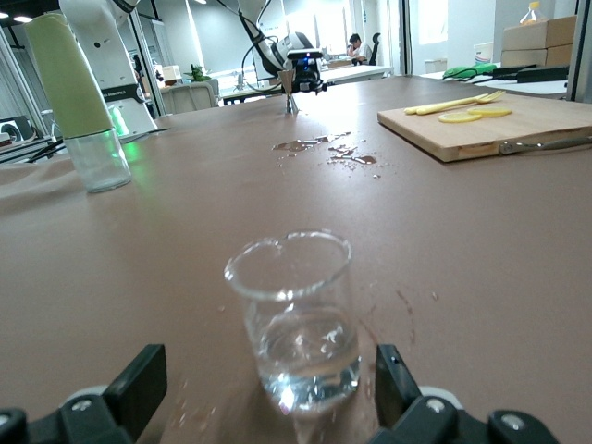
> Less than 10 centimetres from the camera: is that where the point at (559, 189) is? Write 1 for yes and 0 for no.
0
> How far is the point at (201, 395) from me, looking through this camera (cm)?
Approximately 15.5 centimetres.
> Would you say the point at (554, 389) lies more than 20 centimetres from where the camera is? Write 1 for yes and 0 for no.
0
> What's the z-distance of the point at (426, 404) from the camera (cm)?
Looks like 10.5 centimetres.
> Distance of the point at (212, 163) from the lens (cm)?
The point at (212, 163) sits about 58.9 centimetres away.
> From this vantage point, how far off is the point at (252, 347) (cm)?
Looks like 17.1 centimetres.
